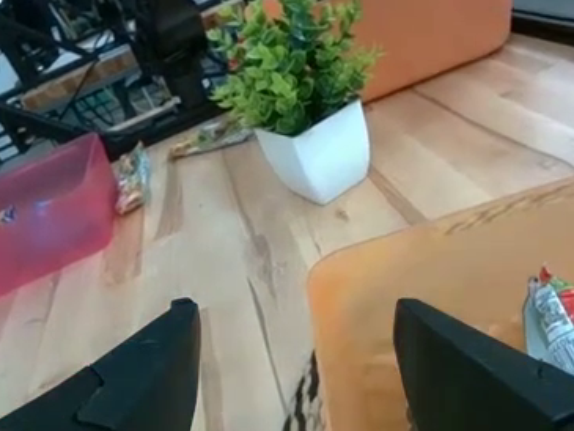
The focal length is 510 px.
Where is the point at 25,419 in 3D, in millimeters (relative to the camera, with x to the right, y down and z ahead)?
(-31, 24, 59)

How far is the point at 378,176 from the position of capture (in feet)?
1.396

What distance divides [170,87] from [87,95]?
1066 mm

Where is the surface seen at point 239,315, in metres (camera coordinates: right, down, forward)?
(-0.032, 0.067, 0.339)

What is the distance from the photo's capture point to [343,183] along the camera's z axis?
0.416 meters

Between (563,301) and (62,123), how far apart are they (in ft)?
2.140

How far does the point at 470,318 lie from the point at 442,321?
0.562 ft

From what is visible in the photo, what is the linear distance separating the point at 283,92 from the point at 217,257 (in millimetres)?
140

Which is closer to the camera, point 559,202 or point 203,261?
point 559,202

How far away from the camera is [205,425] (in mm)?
269

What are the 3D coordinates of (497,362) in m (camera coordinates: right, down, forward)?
(0.031, 0.022, 0.076)

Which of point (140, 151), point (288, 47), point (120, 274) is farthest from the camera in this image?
point (140, 151)

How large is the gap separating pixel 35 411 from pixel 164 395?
0.021 metres

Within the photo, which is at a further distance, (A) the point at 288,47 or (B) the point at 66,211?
(B) the point at 66,211

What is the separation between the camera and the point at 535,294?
226mm

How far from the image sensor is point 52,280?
0.474m

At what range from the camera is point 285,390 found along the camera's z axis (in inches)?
10.69

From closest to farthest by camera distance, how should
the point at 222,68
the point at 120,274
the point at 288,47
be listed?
the point at 288,47 < the point at 120,274 < the point at 222,68

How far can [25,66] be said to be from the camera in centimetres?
201.8

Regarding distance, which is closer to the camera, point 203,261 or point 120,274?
point 203,261

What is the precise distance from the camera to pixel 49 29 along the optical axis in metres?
2.137

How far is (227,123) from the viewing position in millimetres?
672

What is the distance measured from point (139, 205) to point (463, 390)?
0.511 metres
